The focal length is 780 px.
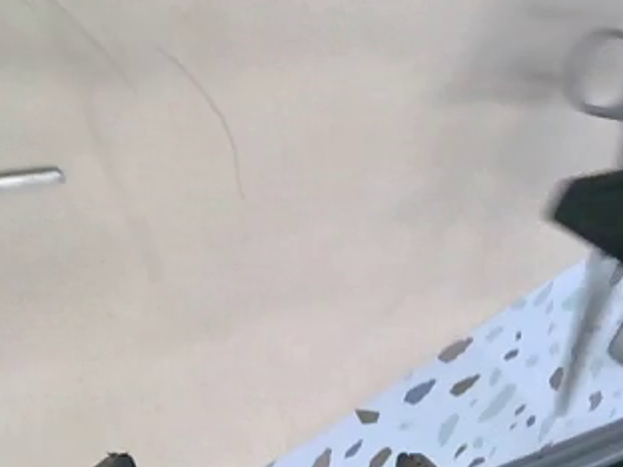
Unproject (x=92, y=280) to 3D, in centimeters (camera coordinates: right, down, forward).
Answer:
(-6.7, 1.5, 23.8)

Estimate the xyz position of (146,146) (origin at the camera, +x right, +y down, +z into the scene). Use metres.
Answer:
(-0.047, -0.024, 0.227)

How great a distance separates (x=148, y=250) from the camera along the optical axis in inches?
9.61

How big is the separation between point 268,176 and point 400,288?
9.1cm

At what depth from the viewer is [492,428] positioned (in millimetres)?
432

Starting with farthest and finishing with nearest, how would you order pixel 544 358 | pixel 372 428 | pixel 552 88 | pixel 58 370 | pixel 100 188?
pixel 544 358
pixel 372 428
pixel 552 88
pixel 58 370
pixel 100 188

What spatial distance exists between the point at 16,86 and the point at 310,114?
0.298 feet

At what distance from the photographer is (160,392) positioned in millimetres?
275

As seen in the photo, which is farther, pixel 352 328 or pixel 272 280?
pixel 352 328

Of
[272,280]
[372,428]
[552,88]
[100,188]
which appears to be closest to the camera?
[100,188]

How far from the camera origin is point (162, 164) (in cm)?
23.3

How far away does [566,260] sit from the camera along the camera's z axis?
0.379m

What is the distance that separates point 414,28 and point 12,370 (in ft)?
0.547

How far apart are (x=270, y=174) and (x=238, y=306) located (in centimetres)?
5.0

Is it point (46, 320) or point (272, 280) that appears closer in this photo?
point (46, 320)

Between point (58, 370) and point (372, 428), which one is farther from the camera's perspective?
point (372, 428)

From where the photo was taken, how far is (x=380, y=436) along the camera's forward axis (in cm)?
37.2

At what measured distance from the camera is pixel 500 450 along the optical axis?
0.450 metres

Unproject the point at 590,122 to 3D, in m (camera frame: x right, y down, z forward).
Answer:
(0.117, -0.046, 0.336)

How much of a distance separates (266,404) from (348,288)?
0.058m

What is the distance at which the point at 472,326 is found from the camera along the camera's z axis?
36.3 centimetres

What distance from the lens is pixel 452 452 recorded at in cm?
42.1

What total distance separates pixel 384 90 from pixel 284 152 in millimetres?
40
